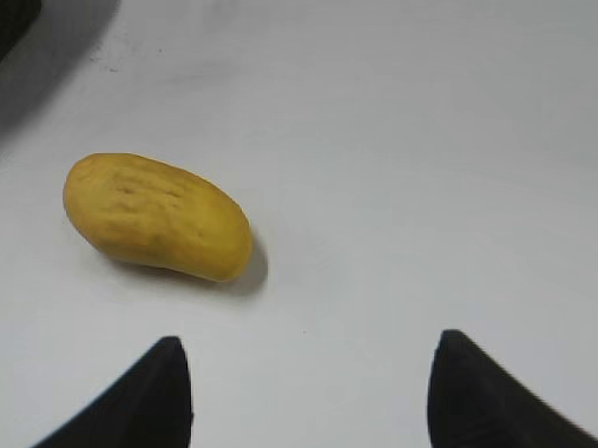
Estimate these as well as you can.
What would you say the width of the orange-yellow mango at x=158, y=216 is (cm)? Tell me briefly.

About 5.7 cm across.

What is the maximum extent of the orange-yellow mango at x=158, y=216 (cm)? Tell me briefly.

It comes to about 10.7 cm.

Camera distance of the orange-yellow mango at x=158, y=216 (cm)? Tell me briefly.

Around 30.8 cm.

